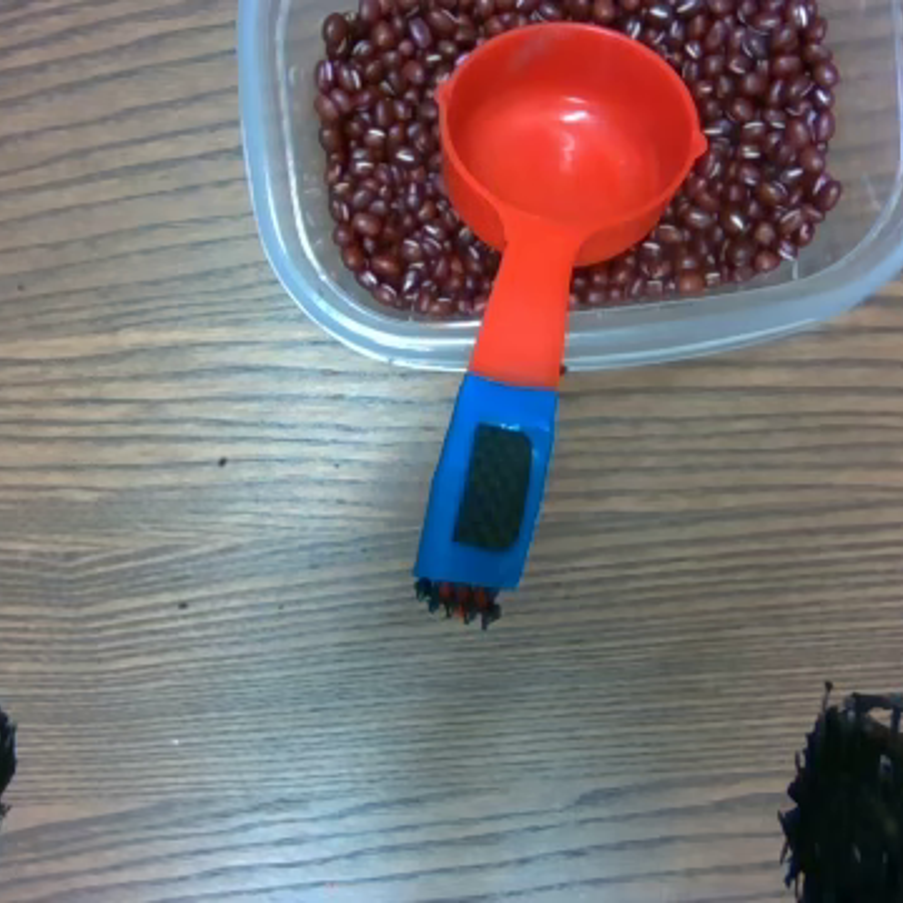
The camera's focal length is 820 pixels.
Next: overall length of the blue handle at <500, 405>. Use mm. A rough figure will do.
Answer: 43
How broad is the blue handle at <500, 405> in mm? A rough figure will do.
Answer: 22
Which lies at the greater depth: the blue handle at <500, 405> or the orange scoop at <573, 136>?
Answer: orange scoop
